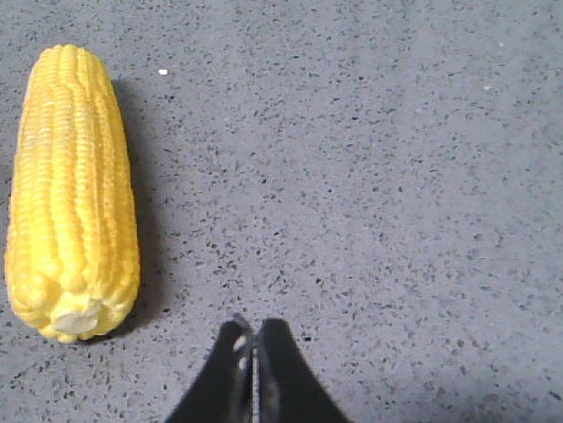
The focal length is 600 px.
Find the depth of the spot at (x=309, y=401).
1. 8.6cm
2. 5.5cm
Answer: 1
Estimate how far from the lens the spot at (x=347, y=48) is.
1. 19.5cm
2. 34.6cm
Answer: 2
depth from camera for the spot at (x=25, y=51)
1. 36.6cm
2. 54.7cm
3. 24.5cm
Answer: 1
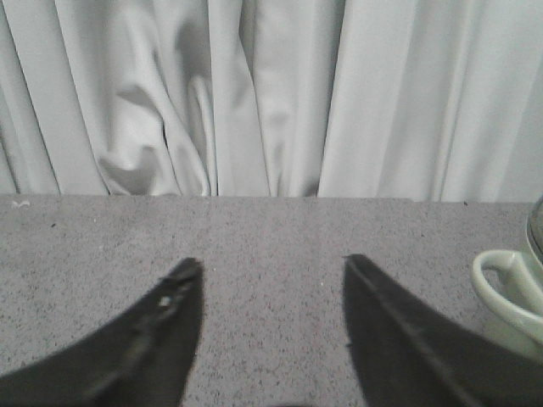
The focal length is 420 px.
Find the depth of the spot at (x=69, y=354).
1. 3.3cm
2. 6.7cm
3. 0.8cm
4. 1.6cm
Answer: 2
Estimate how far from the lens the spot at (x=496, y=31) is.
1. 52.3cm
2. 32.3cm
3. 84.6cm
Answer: 1
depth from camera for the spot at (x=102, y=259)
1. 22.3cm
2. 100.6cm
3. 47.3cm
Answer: 3
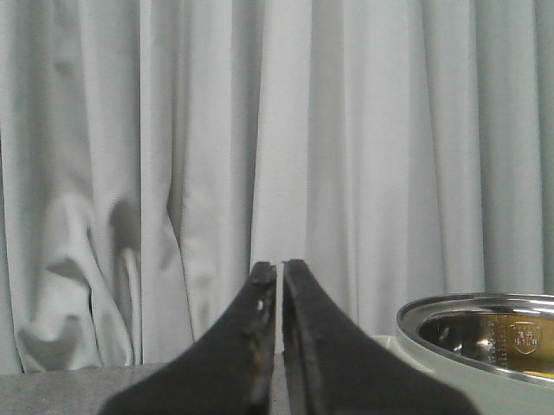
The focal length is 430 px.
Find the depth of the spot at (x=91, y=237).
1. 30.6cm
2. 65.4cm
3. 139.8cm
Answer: 2
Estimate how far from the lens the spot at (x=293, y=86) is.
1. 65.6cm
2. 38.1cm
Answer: 1
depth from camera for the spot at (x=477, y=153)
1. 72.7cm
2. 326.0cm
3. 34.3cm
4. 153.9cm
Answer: 1
